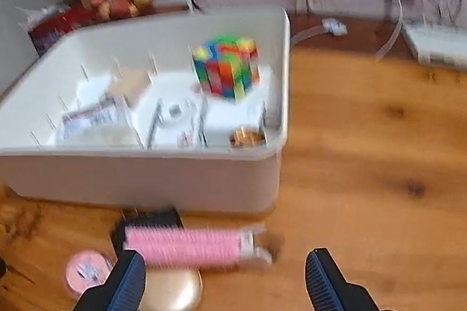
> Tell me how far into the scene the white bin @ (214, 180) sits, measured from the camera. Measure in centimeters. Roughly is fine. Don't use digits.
Twenty-three centimetres
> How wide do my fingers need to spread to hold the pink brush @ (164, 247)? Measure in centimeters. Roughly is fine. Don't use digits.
Three centimetres
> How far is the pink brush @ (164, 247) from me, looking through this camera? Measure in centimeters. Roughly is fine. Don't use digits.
Twenty-two centimetres
